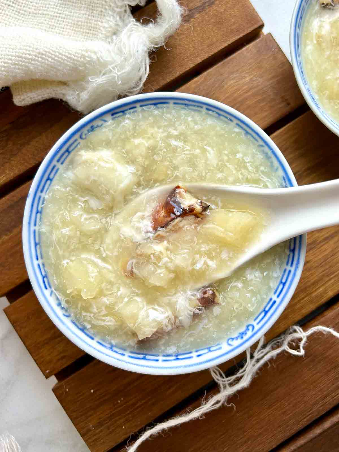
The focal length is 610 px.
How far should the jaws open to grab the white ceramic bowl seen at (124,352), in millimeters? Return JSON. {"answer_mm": 115}
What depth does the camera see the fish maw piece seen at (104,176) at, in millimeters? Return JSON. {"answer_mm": 245}
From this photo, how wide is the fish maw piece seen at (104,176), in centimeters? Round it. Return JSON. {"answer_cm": 2}
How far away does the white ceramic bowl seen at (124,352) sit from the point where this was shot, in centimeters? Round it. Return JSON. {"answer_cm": 25}
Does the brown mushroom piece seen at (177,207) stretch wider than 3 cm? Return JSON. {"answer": false}
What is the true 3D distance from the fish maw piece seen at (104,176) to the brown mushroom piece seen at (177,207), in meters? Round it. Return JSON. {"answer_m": 0.03}
